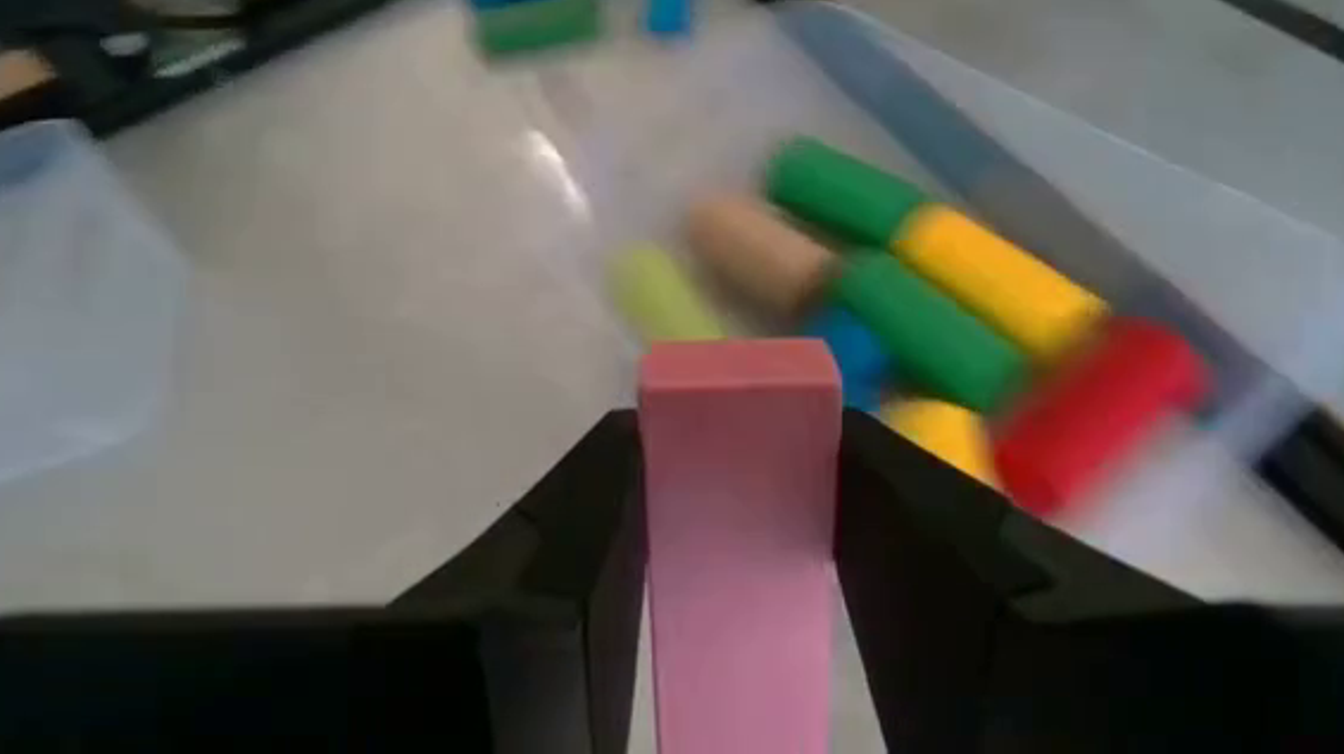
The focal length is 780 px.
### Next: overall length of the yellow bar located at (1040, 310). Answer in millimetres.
~68 mm.

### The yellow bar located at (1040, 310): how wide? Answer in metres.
~0.025 m.

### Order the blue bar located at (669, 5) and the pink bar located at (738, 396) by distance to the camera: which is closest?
The pink bar.

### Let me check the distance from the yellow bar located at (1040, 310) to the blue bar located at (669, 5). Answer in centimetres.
~26.2 cm.

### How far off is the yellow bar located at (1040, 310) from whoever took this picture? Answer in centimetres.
~24.7 cm.

